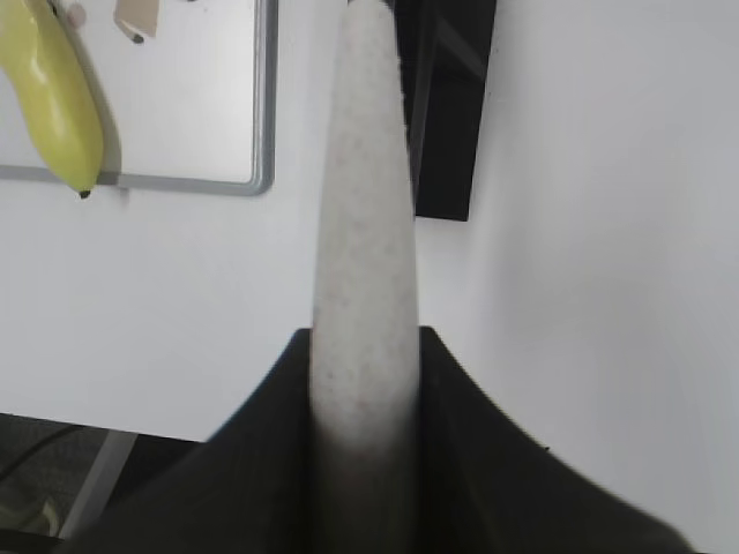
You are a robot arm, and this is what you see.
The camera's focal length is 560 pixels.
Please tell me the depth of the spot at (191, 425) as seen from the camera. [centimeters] 36.6cm.
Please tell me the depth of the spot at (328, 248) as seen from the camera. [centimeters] 9.2cm.
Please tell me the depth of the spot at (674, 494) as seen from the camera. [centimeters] 34.7cm.
